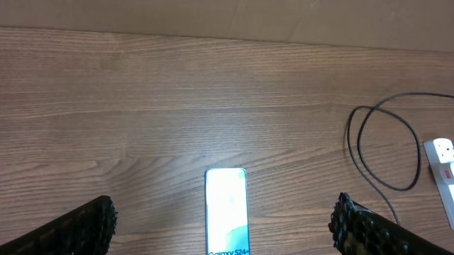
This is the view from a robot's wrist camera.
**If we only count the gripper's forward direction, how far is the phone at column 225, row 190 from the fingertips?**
25.6 centimeters.

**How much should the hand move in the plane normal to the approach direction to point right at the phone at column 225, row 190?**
Left by 0.3 centimeters, down by 21.6 centimeters.

